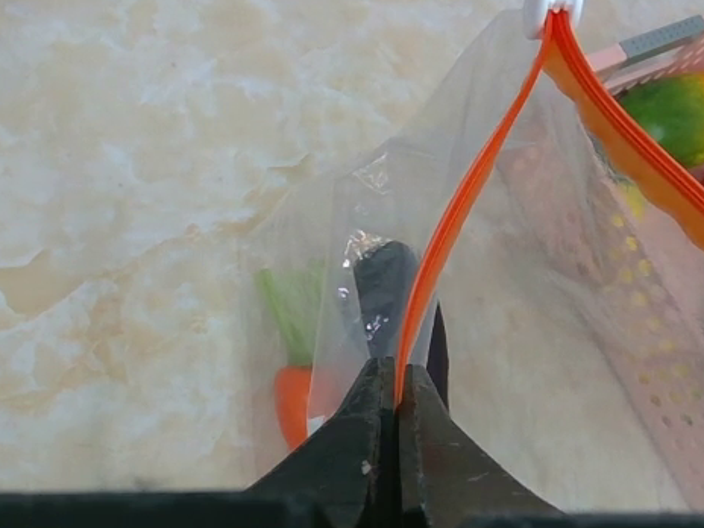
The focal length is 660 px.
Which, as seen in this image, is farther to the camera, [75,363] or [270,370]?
[270,370]

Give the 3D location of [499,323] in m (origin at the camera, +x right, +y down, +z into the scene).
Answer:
(0.089, 0.036, 0.388)

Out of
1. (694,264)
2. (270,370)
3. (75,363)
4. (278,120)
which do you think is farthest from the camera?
(694,264)

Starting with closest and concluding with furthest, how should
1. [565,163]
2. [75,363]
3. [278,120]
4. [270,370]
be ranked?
[75,363], [270,370], [565,163], [278,120]

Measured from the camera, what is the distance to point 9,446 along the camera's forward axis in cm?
29.5

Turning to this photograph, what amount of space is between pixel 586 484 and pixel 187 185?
283 millimetres

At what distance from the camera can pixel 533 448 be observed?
1.210 feet

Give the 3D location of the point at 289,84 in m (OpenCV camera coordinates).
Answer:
(-0.037, -0.106, 0.397)

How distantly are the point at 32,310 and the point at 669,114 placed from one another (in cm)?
38.4

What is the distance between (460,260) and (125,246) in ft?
0.62

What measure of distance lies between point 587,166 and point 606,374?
13.6 centimetres

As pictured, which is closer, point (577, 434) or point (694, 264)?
point (577, 434)

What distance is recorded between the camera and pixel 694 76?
0.42 m

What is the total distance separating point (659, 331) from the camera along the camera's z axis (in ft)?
1.15

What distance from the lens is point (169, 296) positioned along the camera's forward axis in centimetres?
33.6

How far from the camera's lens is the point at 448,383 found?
36.2 centimetres

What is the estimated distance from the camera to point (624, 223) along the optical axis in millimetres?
338

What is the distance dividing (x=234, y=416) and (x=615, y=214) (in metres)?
0.22

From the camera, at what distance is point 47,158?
0.34m

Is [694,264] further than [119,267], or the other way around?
[694,264]

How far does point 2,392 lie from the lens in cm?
30.1

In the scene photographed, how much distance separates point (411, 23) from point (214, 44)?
13.3cm

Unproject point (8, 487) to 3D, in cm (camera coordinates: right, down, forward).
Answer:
(-14.9, 9.8, 28.9)
